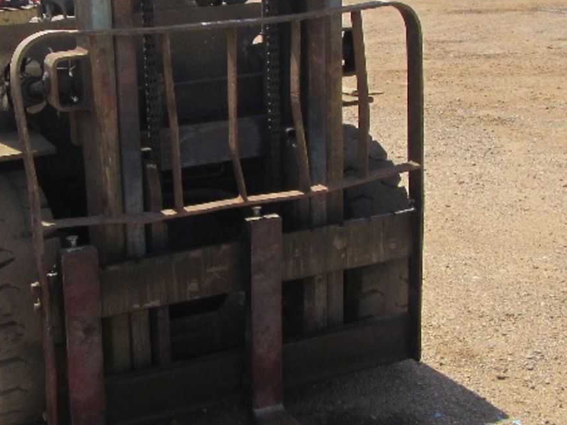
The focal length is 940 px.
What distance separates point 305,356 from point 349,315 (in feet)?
1.20

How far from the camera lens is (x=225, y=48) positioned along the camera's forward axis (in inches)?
168

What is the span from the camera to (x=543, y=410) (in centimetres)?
422

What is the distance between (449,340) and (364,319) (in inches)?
35.9

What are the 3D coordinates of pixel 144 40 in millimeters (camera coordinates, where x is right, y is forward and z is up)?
(-552, 3687, 685)

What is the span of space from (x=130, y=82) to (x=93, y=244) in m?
0.64

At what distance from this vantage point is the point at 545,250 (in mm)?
6237

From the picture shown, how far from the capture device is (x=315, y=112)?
3.88 m

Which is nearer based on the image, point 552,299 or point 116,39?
point 116,39

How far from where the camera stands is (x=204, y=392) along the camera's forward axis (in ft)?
12.5

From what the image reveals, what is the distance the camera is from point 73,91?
139 inches

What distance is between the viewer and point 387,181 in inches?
169

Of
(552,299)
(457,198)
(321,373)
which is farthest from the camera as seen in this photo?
(457,198)

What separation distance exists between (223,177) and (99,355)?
117cm

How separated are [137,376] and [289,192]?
0.92 meters

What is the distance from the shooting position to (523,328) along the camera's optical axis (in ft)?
16.6

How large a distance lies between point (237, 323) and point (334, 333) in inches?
16.6

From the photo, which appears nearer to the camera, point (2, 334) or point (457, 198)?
point (2, 334)

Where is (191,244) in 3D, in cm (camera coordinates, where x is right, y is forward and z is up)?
(-41, 419, -14)

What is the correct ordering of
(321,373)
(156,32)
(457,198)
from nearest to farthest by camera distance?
1. (156,32)
2. (321,373)
3. (457,198)

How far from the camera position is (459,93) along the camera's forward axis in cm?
1212

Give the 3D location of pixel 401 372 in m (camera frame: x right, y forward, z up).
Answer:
(0.54, 4.54, -0.74)

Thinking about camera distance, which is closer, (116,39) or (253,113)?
(116,39)
